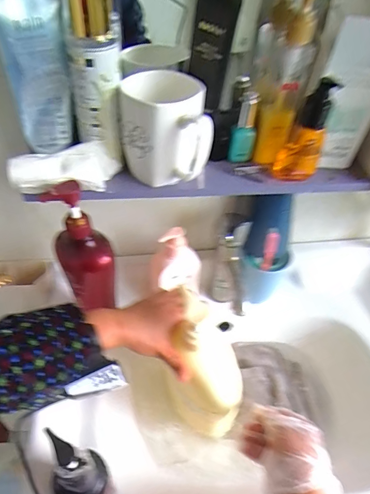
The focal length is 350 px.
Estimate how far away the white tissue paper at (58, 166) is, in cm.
42.1
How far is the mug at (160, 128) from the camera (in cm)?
40.9
